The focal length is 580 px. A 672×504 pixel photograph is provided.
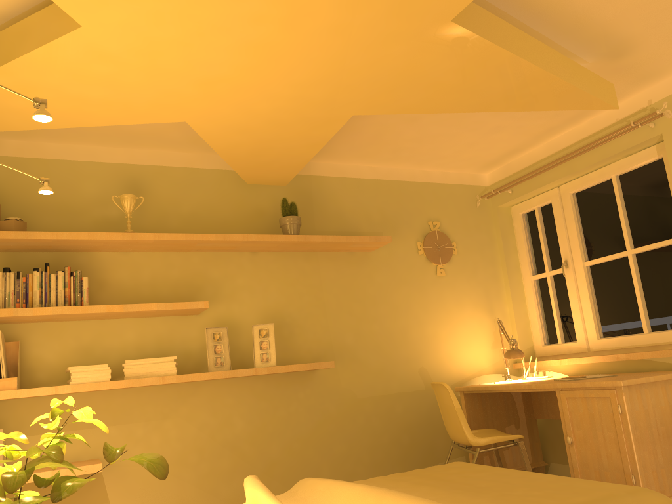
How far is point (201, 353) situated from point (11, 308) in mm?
1081

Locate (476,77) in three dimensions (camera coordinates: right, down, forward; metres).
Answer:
(0.64, -0.80, 2.67)

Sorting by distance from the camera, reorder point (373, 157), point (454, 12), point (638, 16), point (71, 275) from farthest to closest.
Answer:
point (373, 157)
point (71, 275)
point (638, 16)
point (454, 12)

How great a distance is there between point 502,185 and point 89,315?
323cm

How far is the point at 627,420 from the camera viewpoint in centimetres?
291

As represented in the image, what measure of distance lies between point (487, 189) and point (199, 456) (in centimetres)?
305

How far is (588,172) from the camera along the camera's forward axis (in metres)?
4.11

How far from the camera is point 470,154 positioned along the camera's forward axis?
14.3ft

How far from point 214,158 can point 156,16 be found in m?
1.89

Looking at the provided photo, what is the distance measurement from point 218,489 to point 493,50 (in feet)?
9.13

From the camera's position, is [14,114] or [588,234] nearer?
[14,114]

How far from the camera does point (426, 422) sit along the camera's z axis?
410 centimetres

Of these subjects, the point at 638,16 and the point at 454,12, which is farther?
the point at 638,16

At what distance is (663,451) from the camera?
9.80ft

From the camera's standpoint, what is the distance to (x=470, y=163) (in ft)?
15.0

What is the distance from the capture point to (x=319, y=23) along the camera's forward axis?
7.01ft

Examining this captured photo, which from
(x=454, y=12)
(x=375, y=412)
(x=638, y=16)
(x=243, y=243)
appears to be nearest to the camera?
(x=454, y=12)

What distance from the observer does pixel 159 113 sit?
2.70 metres

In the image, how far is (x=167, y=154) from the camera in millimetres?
3744

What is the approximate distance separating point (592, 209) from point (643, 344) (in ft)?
3.24

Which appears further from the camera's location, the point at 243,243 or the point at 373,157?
the point at 373,157

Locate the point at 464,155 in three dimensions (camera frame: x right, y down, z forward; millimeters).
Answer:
(963, -726, 4368)

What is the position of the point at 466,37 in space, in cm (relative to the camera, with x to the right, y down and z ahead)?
(52, -86, 233)
